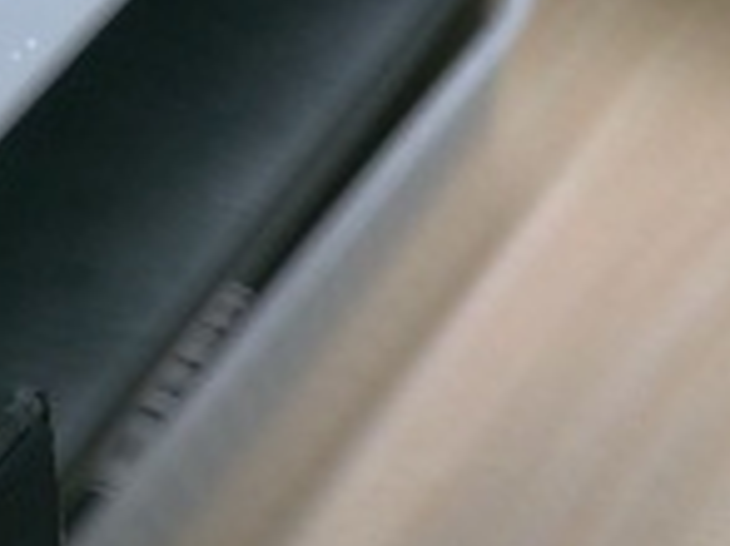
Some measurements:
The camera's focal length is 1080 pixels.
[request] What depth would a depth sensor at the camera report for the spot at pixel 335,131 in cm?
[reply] 19.5
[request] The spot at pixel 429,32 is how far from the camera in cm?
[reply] 20.8
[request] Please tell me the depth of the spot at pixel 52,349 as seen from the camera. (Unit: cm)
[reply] 17.3
